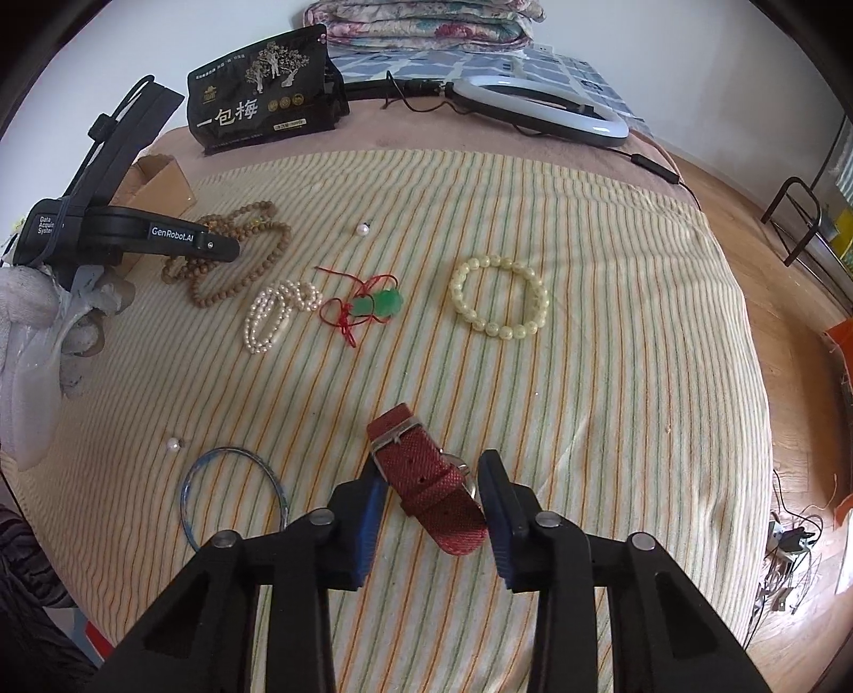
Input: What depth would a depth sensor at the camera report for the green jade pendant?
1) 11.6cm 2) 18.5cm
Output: 2
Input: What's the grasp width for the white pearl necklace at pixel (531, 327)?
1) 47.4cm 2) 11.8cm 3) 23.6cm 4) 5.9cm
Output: 4
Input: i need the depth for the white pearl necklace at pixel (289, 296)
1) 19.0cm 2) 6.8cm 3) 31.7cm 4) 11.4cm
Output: 1
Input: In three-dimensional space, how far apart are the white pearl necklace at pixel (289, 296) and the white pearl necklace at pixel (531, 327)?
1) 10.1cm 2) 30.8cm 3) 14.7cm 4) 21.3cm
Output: 3
